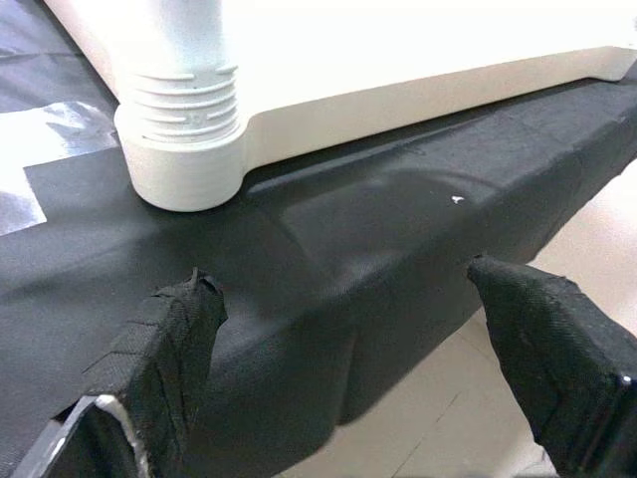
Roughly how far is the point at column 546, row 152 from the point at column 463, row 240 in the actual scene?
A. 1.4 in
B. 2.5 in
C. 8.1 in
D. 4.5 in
D
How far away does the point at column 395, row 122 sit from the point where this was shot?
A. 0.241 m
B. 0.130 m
A
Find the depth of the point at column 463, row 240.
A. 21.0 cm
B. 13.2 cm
A
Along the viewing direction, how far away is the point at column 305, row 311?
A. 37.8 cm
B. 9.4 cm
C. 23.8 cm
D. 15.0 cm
D
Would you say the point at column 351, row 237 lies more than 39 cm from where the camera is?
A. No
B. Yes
A
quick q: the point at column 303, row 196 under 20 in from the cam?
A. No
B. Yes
B
